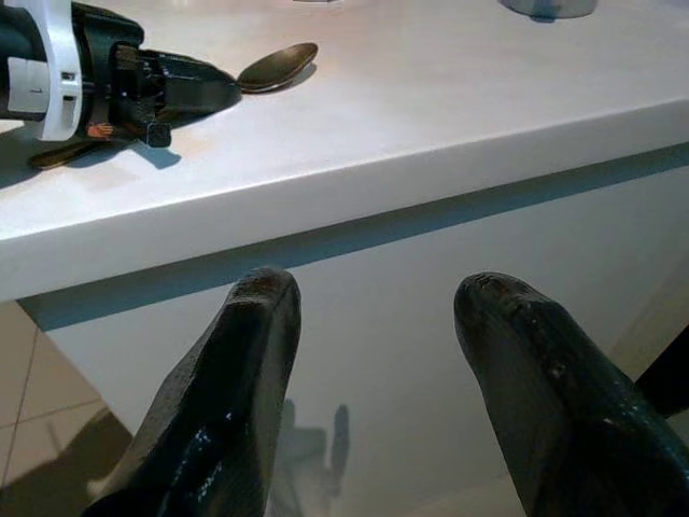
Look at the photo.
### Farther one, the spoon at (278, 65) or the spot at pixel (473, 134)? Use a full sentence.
Between the spoon at (278, 65) and the spot at pixel (473, 134), the object deeper in the scene is the spoon at (278, 65).

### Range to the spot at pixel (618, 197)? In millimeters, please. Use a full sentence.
The camera is separated from the spot at pixel (618, 197) by 326 millimetres.

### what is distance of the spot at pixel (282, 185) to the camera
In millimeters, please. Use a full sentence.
Relative to the camera, the spot at pixel (282, 185) sits at a depth of 213 millimetres.

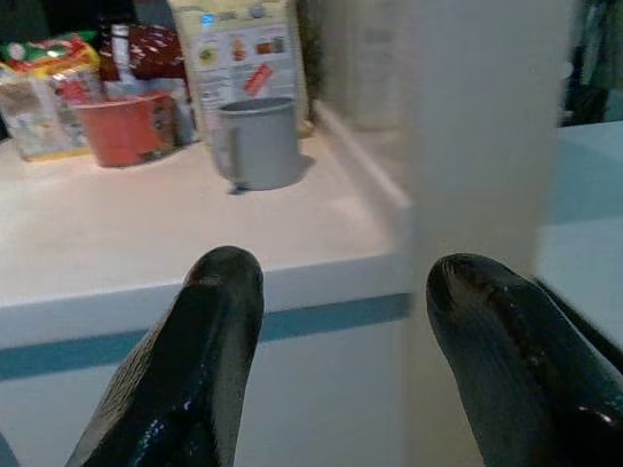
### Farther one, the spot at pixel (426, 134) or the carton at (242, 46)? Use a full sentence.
Between the spot at pixel (426, 134) and the carton at (242, 46), the object deeper in the scene is the carton at (242, 46).

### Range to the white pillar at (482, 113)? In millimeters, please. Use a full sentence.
The camera is separated from the white pillar at (482, 113) by 287 millimetres.

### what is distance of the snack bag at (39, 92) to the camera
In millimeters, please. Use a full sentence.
Relative to the camera, the snack bag at (39, 92) sits at a depth of 637 millimetres.

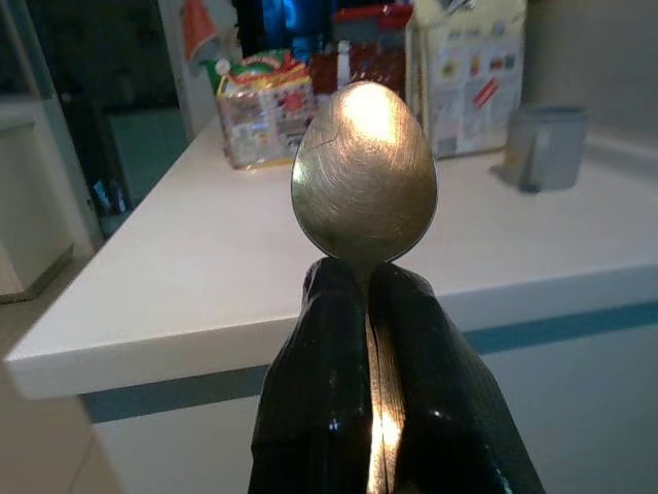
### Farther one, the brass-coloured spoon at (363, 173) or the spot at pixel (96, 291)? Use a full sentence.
Between the brass-coloured spoon at (363, 173) and the spot at pixel (96, 291), the object deeper in the scene is the spot at pixel (96, 291).

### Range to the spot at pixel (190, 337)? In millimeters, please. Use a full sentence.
The camera is separated from the spot at pixel (190, 337) by 259 millimetres.

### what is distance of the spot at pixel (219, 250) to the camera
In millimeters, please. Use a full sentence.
Relative to the camera, the spot at pixel (219, 250) sits at a depth of 371 millimetres.

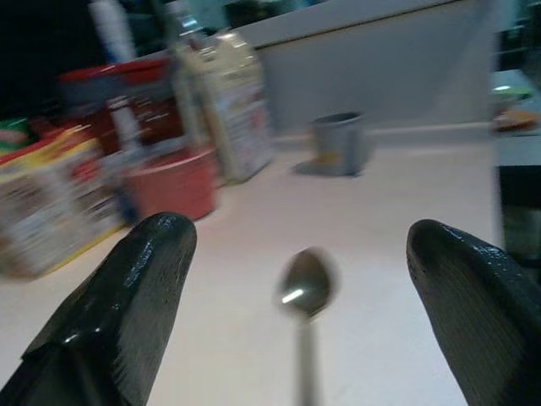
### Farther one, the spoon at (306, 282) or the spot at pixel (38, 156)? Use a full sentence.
Between the spoon at (306, 282) and the spot at pixel (38, 156), the object deeper in the scene is the spot at pixel (38, 156).

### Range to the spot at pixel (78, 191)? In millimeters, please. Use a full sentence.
The camera is separated from the spot at pixel (78, 191) by 411 millimetres.

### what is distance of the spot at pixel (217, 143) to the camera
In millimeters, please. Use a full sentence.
Relative to the camera, the spot at pixel (217, 143) sits at a depth of 523 millimetres.

